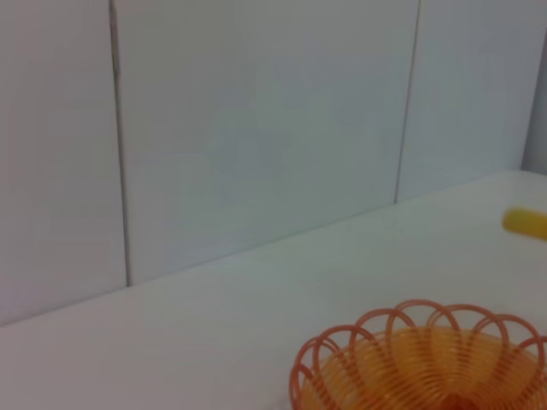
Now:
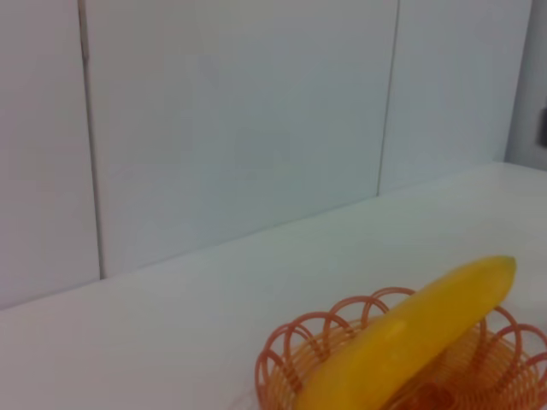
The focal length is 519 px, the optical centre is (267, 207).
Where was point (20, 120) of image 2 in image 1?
[54, 134]
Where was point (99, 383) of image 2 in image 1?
[131, 391]
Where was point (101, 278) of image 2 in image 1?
[128, 284]
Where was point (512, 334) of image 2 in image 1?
[534, 346]
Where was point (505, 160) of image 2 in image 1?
[522, 168]
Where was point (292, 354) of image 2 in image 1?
[321, 368]
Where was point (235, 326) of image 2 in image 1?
[260, 336]
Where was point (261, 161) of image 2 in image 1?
[282, 171]
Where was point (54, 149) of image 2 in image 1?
[85, 161]
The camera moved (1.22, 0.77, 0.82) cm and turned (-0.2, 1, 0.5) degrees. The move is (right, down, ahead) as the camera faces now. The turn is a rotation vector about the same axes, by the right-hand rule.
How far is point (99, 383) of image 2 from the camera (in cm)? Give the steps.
Match in image 1: (131, 391)
Lens distortion: small
With the camera's turn undone = (131, 391) rotated by (0.2, -1, -0.5) degrees = (123, 391)
Disparity in x = 123 - 99 = 24 px
Pixels from centre = 123 - 267 = -144 px
Depth = (focal length × move right - pixels from centre × move ahead) / disparity = (519 × 1.22 - (-144) × 0.82) / 24 = (633.18 - (-118.08)) / 24 = 751.26 / 24 = 31.3 cm
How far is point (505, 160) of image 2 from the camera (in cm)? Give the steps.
Match in image 1: (522, 168)
Lens distortion: small
With the camera's turn undone = (522, 168) rotated by (0.2, -1, -0.5) degrees = (511, 164)
Disparity in x = 511 - 505 = 6 px, too small to triangulate
Depth ≈ 94.4 cm
